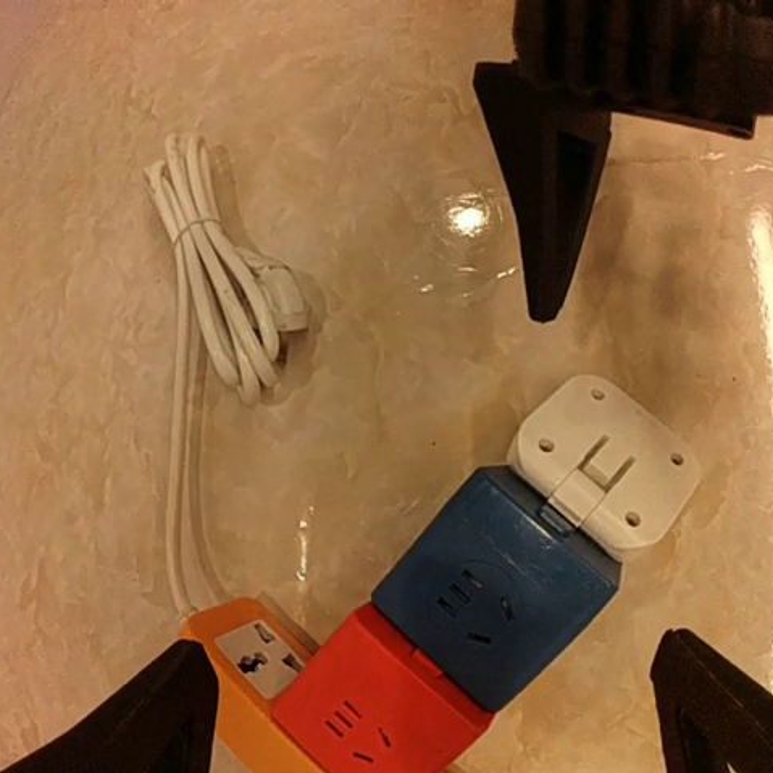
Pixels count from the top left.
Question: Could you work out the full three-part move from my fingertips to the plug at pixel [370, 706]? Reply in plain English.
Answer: 1.9 cm left, 8.0 cm down and 4.2 cm forward in the hand's frame.

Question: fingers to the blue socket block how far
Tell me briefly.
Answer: approx 7.6 cm

